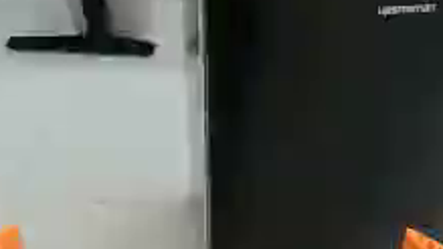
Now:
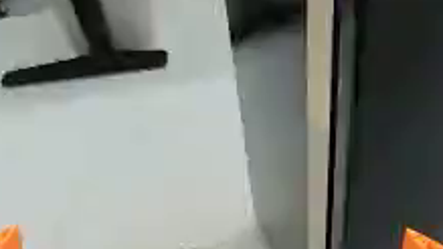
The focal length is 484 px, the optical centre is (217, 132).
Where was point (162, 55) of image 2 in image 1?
[150, 46]
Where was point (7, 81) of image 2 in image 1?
[11, 45]
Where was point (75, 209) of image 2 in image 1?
[45, 157]
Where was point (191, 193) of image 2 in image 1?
[145, 161]
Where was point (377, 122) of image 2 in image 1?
[230, 72]
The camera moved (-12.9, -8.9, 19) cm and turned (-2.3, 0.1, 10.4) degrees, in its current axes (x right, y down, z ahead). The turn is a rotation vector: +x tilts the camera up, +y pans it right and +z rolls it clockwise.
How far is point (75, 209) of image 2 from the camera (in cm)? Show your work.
Match in image 1: (45, 157)
Lens distortion: small
With the camera's turn undone = (45, 157) rotated by (2.3, -0.1, -10.4) degrees = (50, 168)
Shift in y = 168 - 209 = -41 px
Pixels from centre = 168 - 132 = 36 px
Depth = (focal length * move down - pixels from centre * move ahead) / shift = (484 * (-8.9) - 36 * 19) / (-41) = (-4307.6 - 684) / (-41) = -4991.6 / (-41) = 121.7 cm
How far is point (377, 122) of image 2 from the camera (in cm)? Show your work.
Match in image 1: (230, 72)
Lens distortion: small
With the camera's turn undone = (230, 72) rotated by (2.3, -0.1, -10.4) degrees = (216, 51)
Shift in x = 216 - 377 = -161 px
Pixels from centre = 216 - 217 = -1 px
Depth = (focal length * move right - pixels from centre * move ahead) / shift = (484 * (-12.9) - (-1) * 19) / (-161) = (-6243.6 - (-19)) / (-161) = -6224.6 / (-161) = 38.7 cm
